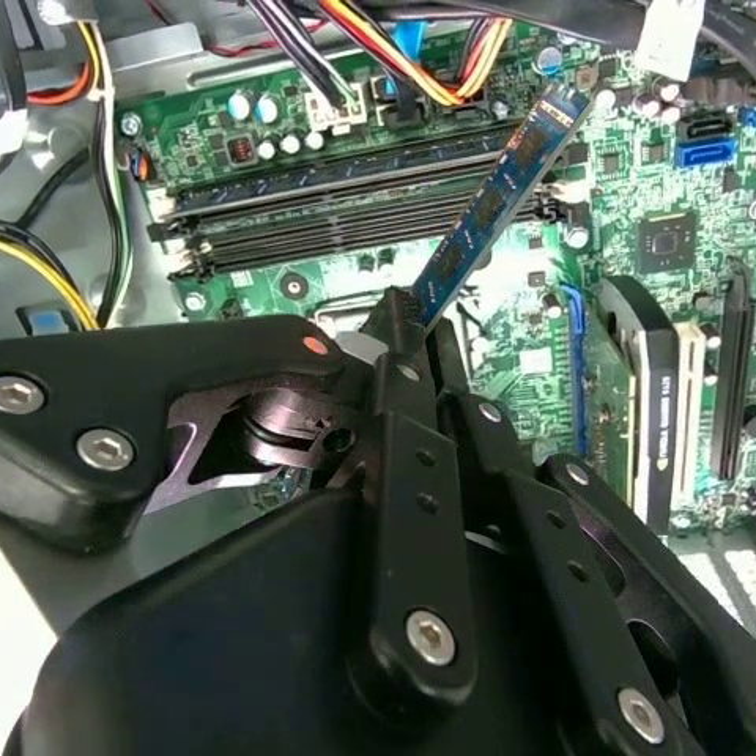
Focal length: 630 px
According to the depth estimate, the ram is 0.154 meters from the camera.
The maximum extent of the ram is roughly 0.062 meters.
